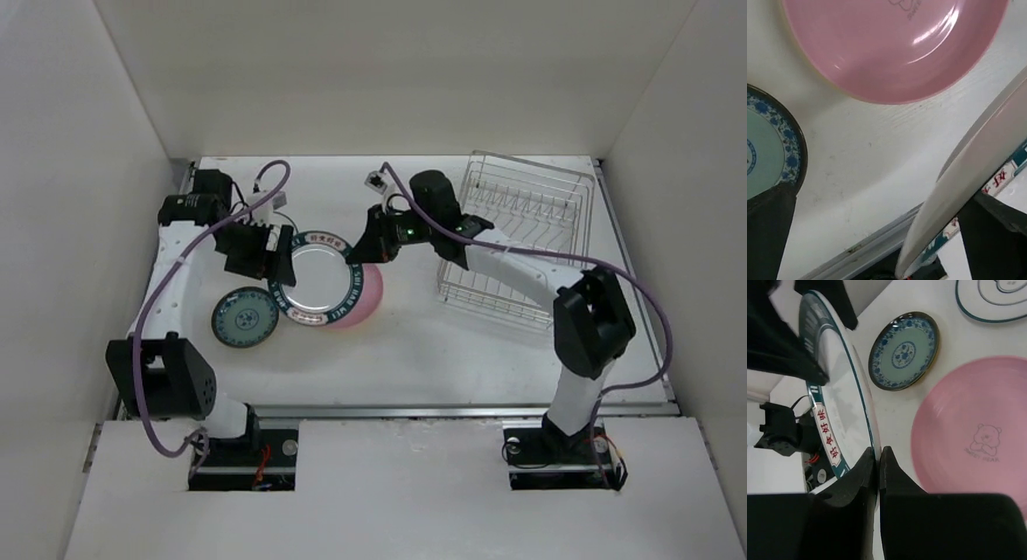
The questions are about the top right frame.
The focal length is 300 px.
### sideways offset the pink plate located at 938,28 vs gripper
Measure in cm.
Right 5.9 centimetres.

### Depth estimate for the pink plate located at 938,28, please. Measure in cm.
29.5 centimetres.

